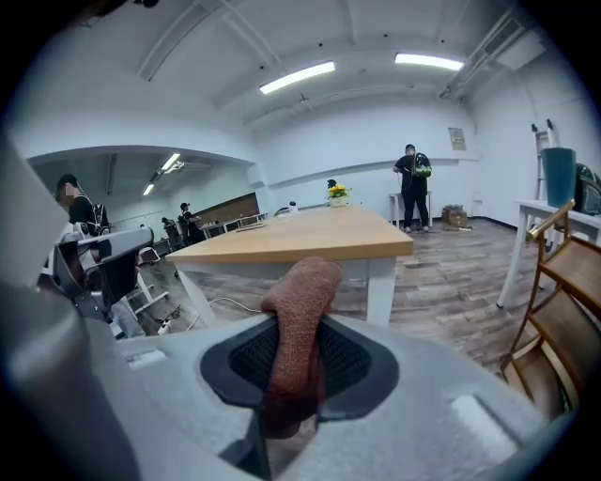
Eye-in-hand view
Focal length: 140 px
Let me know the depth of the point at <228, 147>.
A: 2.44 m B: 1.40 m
A
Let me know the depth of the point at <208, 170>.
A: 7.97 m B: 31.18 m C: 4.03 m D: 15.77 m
C
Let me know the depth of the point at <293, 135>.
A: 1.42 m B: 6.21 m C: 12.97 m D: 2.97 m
D
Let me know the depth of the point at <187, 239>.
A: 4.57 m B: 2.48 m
B
